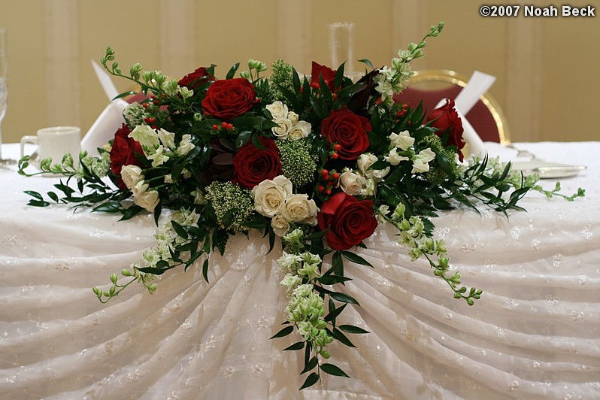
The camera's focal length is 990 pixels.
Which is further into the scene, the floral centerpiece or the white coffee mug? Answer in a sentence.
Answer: The white coffee mug is further.
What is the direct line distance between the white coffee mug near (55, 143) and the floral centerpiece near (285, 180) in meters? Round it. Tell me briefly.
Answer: ~0.6 m
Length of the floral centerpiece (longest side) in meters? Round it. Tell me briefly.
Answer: About 0.8 m.
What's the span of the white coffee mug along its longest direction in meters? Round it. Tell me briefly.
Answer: around 0.1 m
